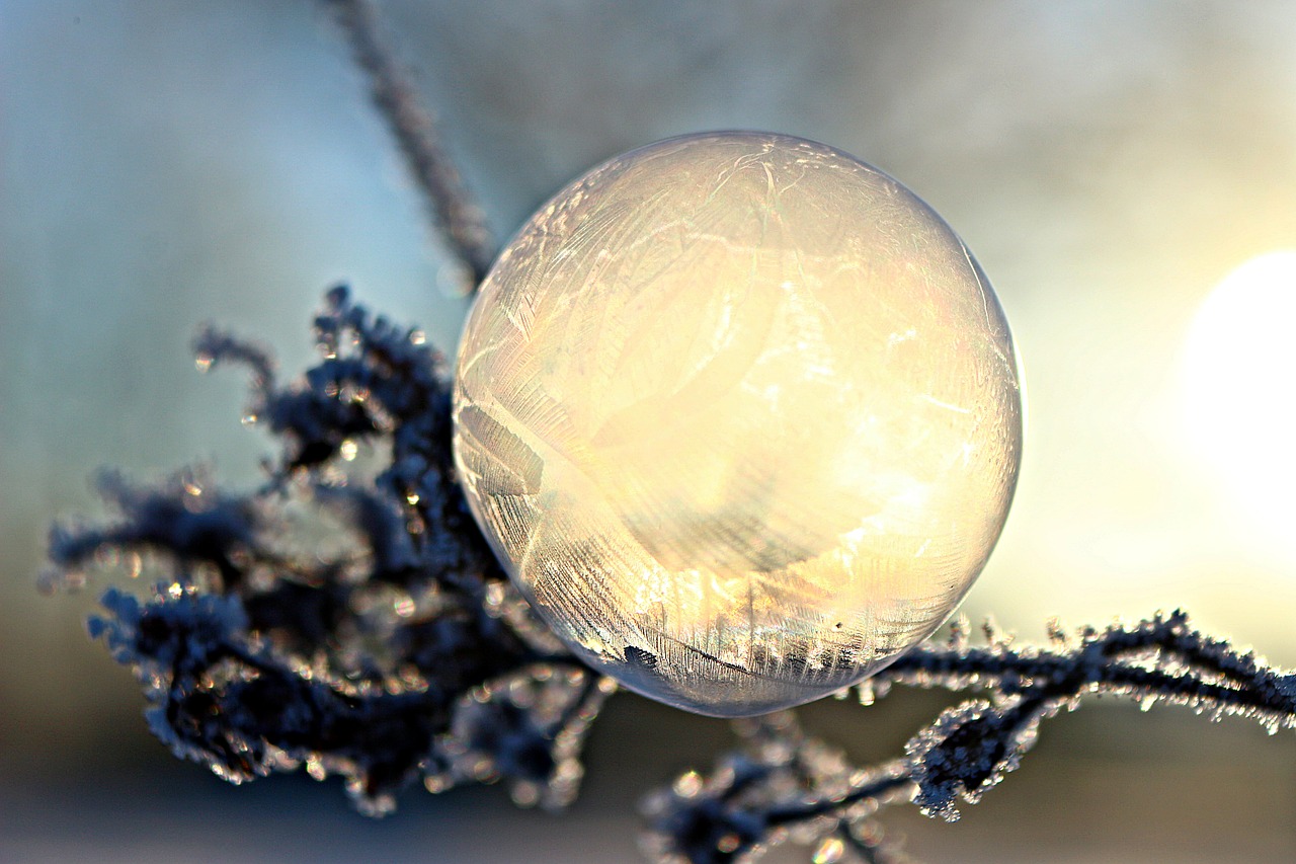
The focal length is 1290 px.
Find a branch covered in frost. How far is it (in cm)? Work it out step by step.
Pixel: (337, 596)
Edges: (197, 342), (543, 802)
Apparent size = √((543 − 197)² + (802 − 342)²) = 576 px
Actual size ≈ 5.4 cm
Distance = focal length × actual size / apparent size = 1290 × 5.4 / 576 = 12.1 cm
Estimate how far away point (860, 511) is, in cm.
8.3
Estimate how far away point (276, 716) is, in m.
0.113
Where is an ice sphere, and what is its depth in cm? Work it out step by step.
Pixel: (739, 418)
Edges: (651, 148), (827, 693)
Apparent size = √((827 − 651)² + (693 − 148)²) = 573 px
Actual size ≈ 3.8 cm
Distance = focal length × actual size / apparent size = 1290 × 3.8 / 573 = 8.6 cm
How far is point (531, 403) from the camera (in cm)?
8.7
